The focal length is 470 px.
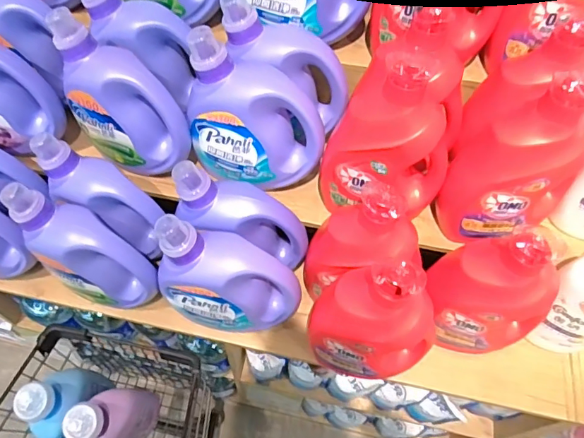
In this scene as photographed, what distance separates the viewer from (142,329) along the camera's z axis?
1096 millimetres

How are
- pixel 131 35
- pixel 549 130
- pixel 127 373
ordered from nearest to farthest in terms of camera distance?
pixel 549 130 < pixel 131 35 < pixel 127 373

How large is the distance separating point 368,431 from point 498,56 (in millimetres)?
1196

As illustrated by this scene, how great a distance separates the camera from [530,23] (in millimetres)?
762

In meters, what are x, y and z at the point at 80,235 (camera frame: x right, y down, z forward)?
(-0.346, 0.027, 0.745)

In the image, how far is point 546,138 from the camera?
2.152ft

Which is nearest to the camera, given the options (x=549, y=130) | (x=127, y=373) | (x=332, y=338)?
(x=549, y=130)

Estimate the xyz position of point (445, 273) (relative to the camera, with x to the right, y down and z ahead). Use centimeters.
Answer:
(23.7, 8.4, 75.2)

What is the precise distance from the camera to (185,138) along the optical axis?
81.9 cm

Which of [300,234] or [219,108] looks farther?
[300,234]

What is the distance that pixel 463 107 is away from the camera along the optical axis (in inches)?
33.04

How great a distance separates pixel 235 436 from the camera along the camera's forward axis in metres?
1.529

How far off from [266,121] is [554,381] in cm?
68.5

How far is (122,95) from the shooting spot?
29.54 inches

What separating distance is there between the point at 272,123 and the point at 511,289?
43.2 cm

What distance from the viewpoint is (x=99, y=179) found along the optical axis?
0.803m

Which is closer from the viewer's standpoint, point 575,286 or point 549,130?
point 549,130

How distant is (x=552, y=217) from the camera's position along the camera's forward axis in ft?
2.827

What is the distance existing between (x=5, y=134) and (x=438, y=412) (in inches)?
41.82

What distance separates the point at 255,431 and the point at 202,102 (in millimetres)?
1174

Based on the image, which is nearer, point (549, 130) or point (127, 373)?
point (549, 130)

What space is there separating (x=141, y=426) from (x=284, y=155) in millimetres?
625

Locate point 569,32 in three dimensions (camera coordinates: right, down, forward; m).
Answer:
(0.381, -0.257, 0.679)
